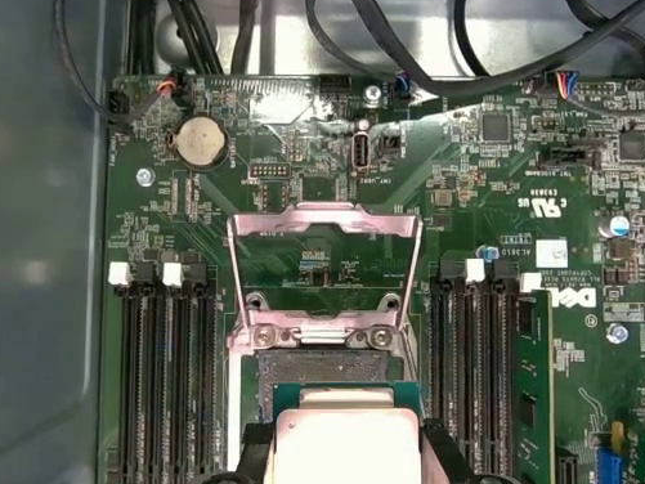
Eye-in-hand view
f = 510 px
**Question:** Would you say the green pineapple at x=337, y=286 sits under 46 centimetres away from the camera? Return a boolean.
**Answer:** can't see any green pineapple

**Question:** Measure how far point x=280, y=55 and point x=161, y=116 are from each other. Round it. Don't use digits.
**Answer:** six centimetres

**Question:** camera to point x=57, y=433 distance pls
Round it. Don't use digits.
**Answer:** eighteen centimetres

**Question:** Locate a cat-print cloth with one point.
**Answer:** not in the image

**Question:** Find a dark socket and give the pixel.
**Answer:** x=323, y=367

